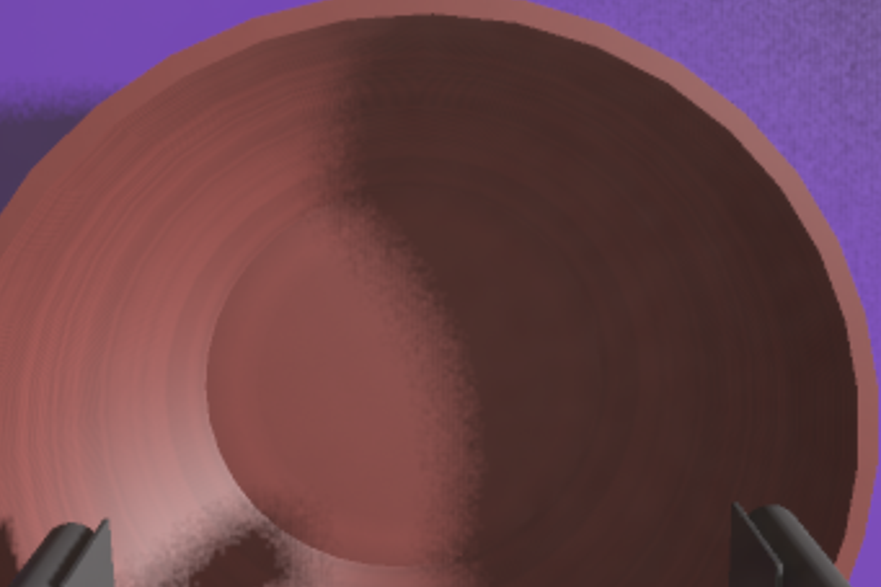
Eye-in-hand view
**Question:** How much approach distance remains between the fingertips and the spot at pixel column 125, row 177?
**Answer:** 0.013 meters.

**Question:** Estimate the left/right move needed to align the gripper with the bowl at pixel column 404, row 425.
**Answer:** Left by 0.003 meters.

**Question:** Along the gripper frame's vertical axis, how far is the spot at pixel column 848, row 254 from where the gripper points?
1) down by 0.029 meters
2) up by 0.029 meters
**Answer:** 2

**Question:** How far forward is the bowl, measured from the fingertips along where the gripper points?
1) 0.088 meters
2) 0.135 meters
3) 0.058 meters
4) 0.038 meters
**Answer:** 4

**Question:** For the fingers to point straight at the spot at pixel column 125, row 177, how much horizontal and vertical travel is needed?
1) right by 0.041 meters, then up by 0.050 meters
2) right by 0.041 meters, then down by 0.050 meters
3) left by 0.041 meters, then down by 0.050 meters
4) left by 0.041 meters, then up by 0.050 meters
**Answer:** 4

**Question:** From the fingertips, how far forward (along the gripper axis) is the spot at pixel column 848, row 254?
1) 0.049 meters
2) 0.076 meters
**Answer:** 1

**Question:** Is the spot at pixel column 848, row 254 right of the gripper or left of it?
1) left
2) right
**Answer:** 2

